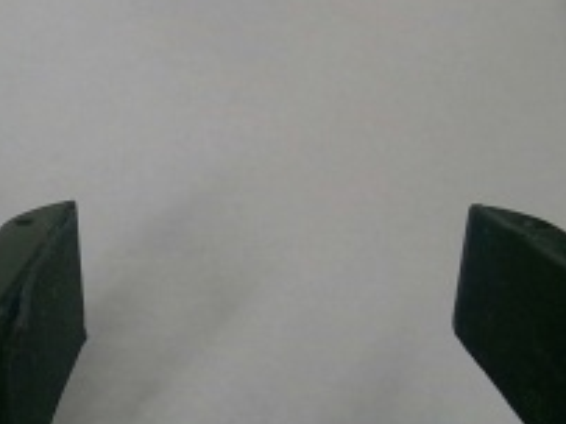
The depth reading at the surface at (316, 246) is 16.8 centimetres.
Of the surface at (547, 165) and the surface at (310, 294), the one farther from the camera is the surface at (547, 165).
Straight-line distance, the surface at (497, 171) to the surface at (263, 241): 10.2 centimetres.
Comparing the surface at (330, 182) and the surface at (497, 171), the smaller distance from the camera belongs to the surface at (330, 182).
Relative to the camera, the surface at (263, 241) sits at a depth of 16.1 centimetres.
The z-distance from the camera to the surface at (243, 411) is 13.7 centimetres.
